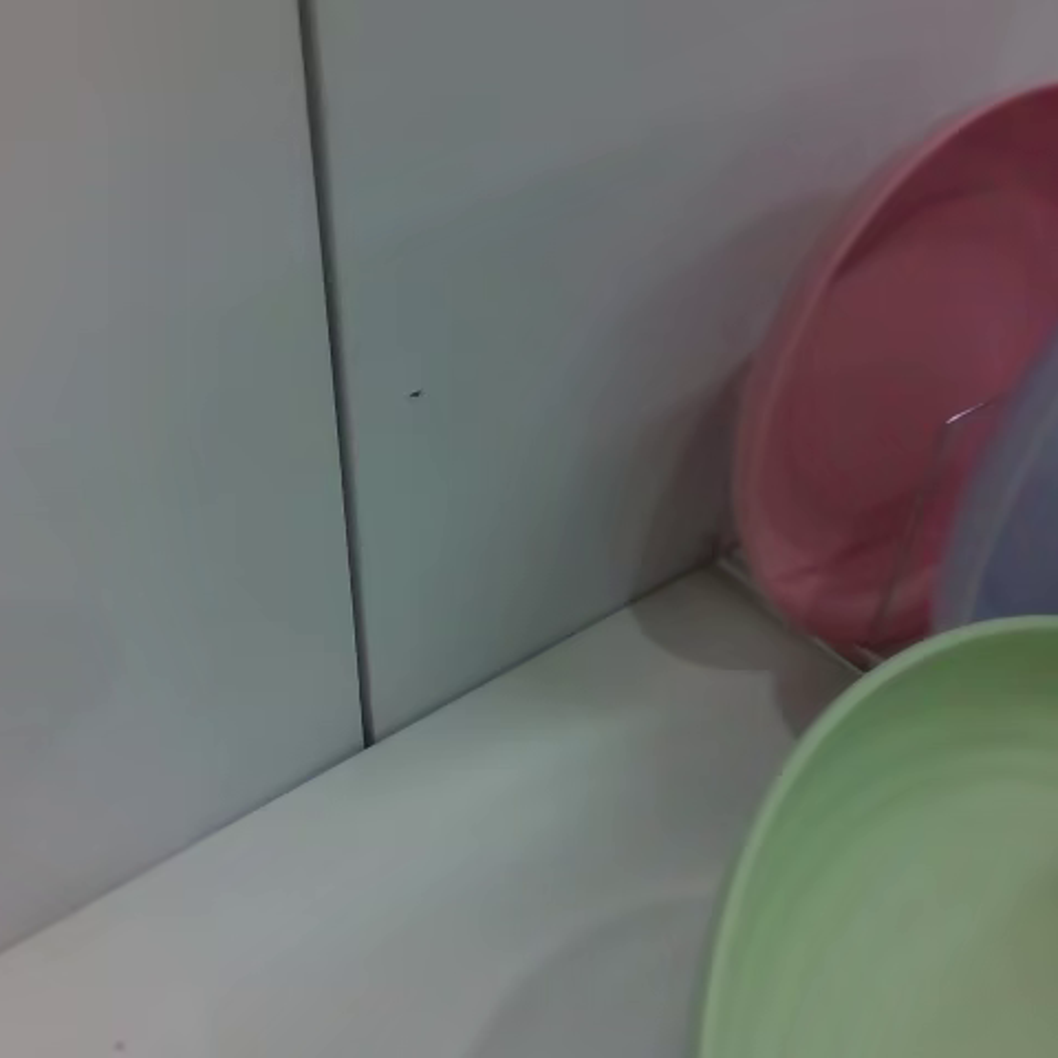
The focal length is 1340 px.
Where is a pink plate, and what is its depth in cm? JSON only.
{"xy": [891, 400], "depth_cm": 47.9}
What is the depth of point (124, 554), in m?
0.38
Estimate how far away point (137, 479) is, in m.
0.37
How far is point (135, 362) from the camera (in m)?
0.35
